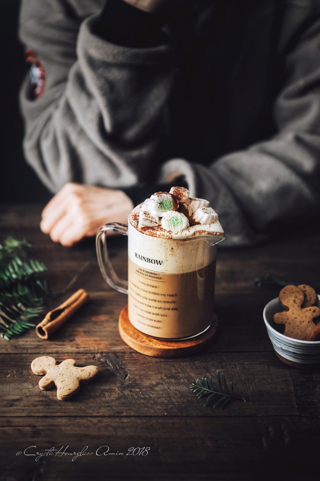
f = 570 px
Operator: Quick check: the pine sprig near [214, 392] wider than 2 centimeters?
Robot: Yes
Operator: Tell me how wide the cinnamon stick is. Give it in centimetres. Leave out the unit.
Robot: 1.8
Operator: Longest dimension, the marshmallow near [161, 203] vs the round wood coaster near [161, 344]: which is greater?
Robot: round wood coaster
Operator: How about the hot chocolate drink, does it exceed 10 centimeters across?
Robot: No
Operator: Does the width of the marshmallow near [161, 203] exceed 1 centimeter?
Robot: Yes
